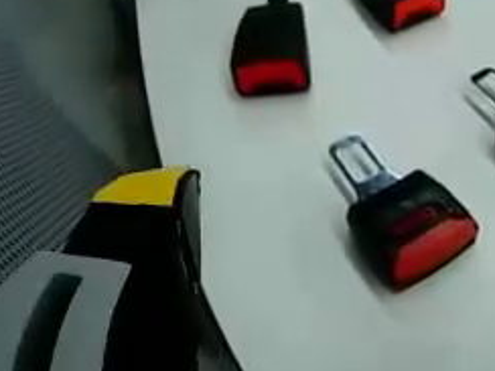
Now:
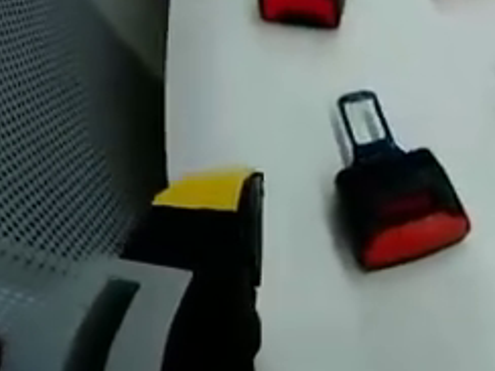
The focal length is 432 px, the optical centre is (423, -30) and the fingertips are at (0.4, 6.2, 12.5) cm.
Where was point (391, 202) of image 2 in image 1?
[401, 223]
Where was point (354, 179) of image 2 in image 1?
[362, 213]
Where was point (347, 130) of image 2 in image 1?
[344, 173]
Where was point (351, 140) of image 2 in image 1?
[350, 181]
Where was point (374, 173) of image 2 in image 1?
[378, 203]
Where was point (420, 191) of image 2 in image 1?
[425, 207]
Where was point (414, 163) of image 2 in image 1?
[412, 185]
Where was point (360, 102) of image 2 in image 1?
[348, 147]
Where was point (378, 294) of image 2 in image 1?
[411, 309]
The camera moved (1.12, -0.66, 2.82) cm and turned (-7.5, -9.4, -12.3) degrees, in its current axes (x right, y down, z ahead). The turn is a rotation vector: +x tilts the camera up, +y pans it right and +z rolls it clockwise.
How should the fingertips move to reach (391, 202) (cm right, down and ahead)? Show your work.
Same point in image 1: (401, 223)
Lens distortion: too large to triangulate
Depth: about 16.1 cm
Right of the camera: about -1.3 cm
Down from the camera: about 9.7 cm
Offset = (right, down, depth) - fingertips = (-1.3, 9.7, 16.1) - (0.4, 6.2, 12.5) = (-1.7, 3.5, 3.6) cm
If I closed now, would that point be between the fingertips? no
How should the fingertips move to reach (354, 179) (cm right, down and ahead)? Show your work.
Same point in image 1: (362, 213)
Lens distortion: too large to triangulate
Depth: about 17.2 cm
Right of the camera: about -3.0 cm
Down from the camera: about 9.2 cm
Offset = (right, down, depth) - fingertips = (-3.0, 9.2, 17.2) - (0.4, 6.2, 12.5) = (-3.4, 3.0, 4.7) cm
If I closed now, would that point be between the fingertips? no
